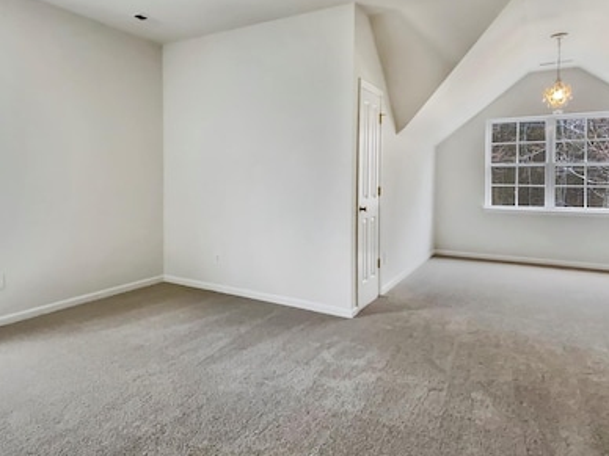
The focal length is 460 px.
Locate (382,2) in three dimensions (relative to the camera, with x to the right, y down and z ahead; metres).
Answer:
(0.60, -1.83, 3.92)

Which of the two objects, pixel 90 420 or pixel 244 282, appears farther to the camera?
pixel 244 282

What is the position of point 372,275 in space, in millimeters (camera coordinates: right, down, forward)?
(640, 472, 4633)

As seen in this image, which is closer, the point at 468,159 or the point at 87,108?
the point at 87,108

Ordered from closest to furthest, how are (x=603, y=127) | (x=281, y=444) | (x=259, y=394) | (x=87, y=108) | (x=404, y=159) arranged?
1. (x=281, y=444)
2. (x=259, y=394)
3. (x=87, y=108)
4. (x=404, y=159)
5. (x=603, y=127)

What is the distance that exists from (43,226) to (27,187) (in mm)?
357

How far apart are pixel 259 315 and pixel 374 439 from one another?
1993 mm

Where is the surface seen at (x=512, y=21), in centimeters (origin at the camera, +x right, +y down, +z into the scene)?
(175, -177, 427)

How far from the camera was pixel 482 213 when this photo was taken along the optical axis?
728cm

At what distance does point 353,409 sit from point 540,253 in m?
5.55

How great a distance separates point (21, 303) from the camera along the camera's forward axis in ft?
11.8

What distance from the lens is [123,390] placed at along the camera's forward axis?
2445 mm

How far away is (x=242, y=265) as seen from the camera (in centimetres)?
462

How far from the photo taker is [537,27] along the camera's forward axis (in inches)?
184

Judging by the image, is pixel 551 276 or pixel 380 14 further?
pixel 551 276

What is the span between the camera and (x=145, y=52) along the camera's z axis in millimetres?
4747

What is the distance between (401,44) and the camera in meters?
4.45

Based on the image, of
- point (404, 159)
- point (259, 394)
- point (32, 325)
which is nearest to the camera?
point (259, 394)

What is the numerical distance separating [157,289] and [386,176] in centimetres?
270

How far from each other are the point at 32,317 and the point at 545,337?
4104mm

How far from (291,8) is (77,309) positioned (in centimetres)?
324

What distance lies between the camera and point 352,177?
403cm

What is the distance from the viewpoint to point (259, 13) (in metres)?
4.10
